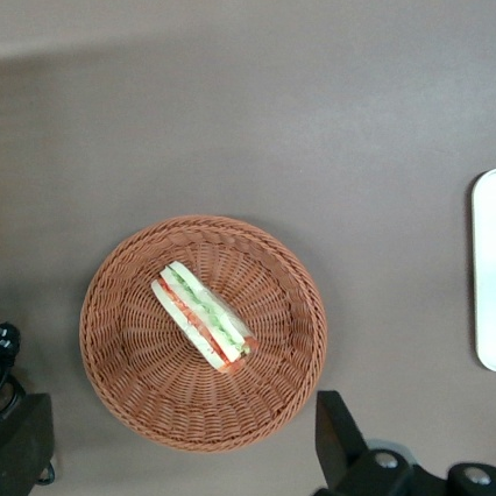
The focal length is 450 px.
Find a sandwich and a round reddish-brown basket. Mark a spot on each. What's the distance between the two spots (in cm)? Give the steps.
Sandwich: at (204, 318), depth ≈ 49.2 cm
Round reddish-brown basket: at (136, 392), depth ≈ 57.4 cm
Gap across the image ≈ 14.3 cm
Depth gap = 57.4 − 49.2 = 8.2 cm
Total distance = √(gap across the image² + depth gap²) = √(14.3² + 8.2²) = 16.5 cm
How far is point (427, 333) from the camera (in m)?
0.59
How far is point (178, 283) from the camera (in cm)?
52.8
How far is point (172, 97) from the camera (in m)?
0.55
